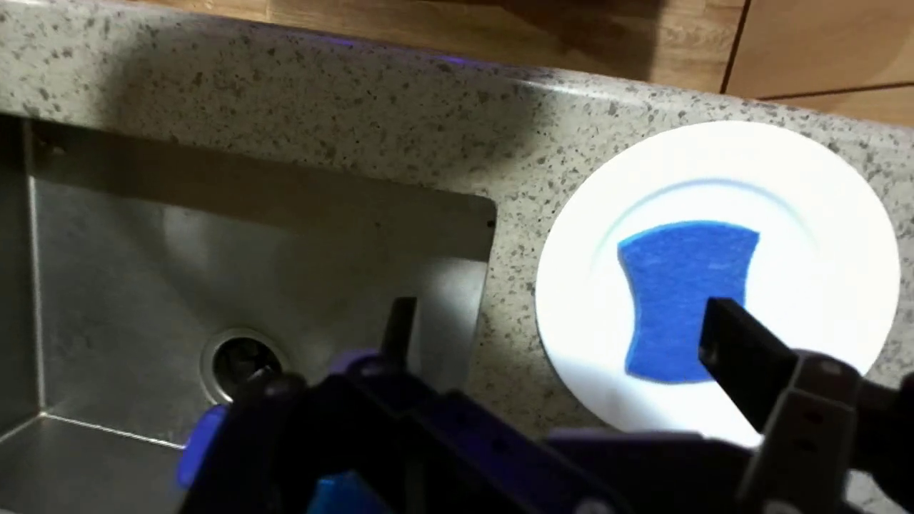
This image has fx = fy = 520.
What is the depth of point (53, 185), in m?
0.584
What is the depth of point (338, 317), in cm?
56.9
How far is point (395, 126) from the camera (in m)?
0.359
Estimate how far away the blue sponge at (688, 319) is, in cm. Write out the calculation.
Real span ≈ 11.0 cm
Edges: (688, 222), (688, 382)
Span in the image = 382 - 222 = 160 px
Depth = focal length · real span / span in the image = 520 · 11.0 / 160 = 35.8 cm
